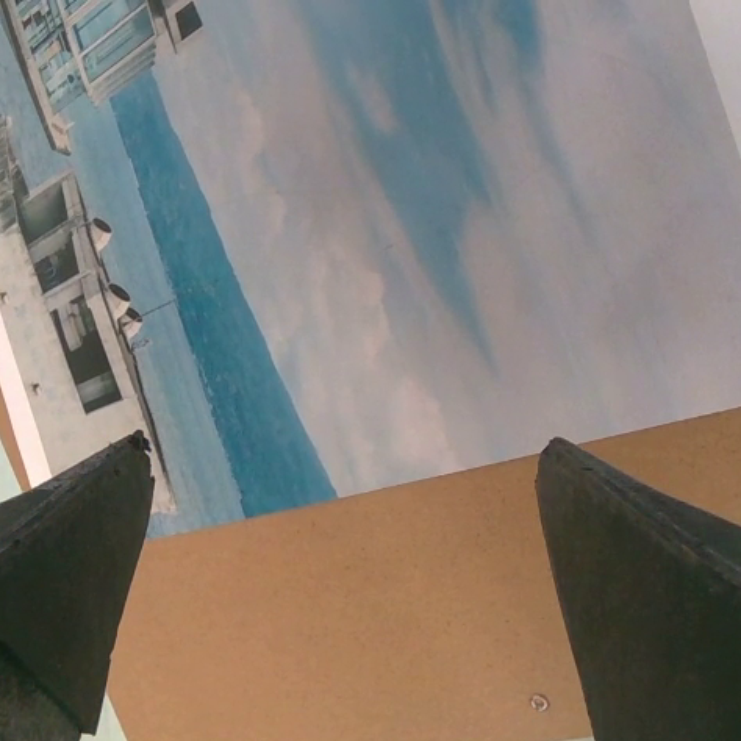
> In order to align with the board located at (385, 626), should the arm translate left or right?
right
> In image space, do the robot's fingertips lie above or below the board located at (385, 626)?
above
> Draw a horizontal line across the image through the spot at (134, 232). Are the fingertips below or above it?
below
